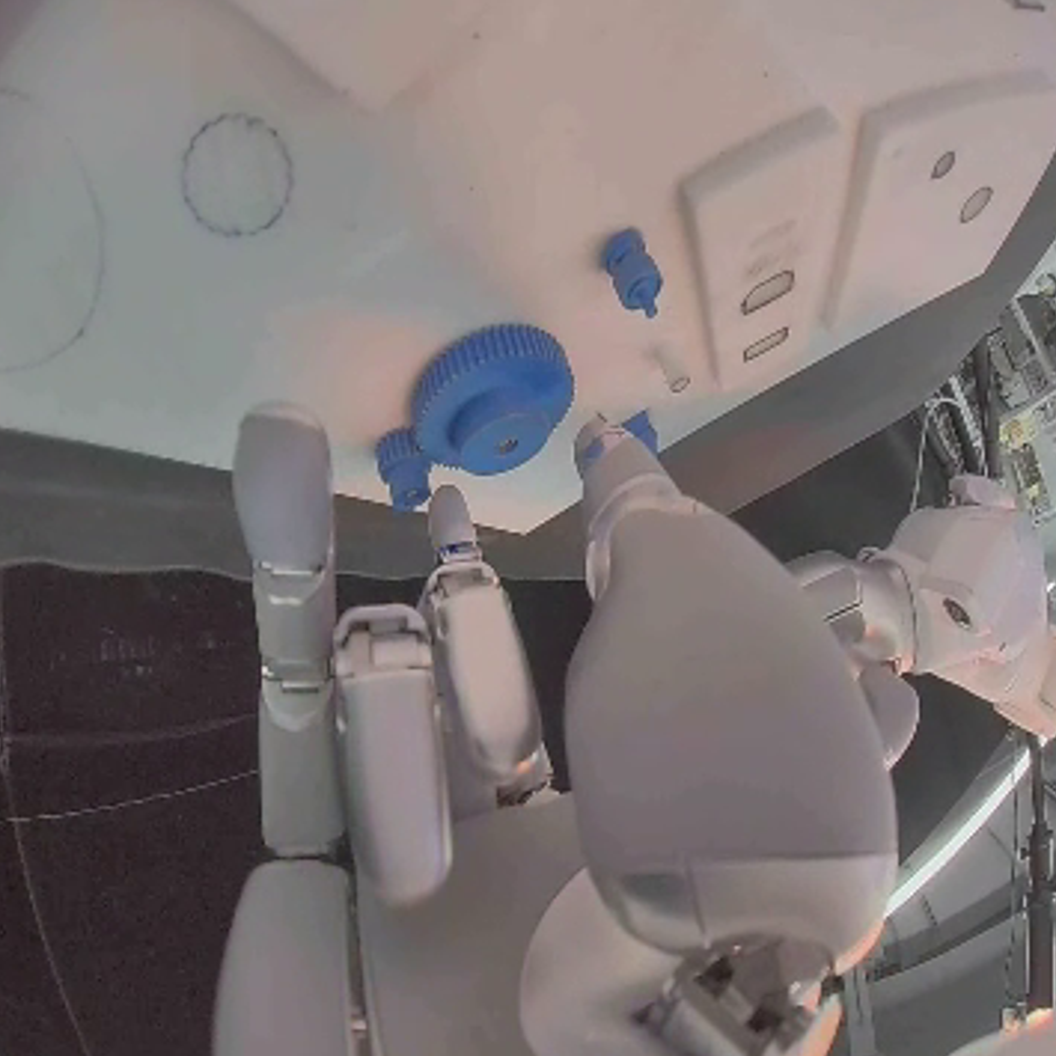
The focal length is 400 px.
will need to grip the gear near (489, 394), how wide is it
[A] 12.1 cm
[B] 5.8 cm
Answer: [B]
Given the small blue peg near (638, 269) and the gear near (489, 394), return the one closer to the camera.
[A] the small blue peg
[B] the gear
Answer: [A]
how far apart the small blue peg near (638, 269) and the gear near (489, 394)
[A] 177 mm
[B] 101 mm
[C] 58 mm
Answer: [C]
